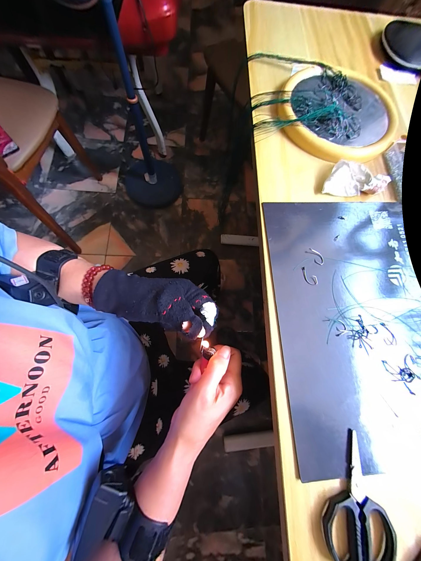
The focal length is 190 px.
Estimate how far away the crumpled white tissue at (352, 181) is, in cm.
26.3
